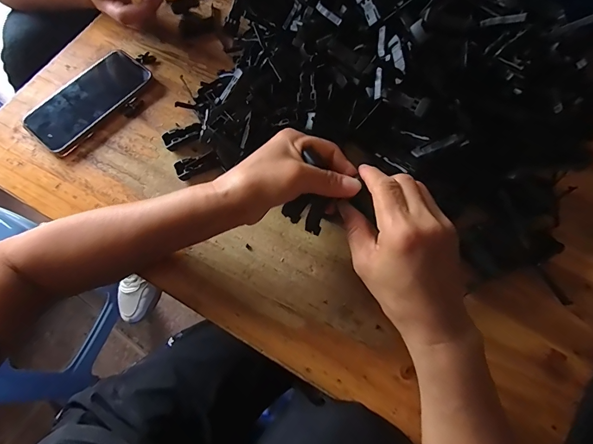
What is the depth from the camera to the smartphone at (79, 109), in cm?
41.5
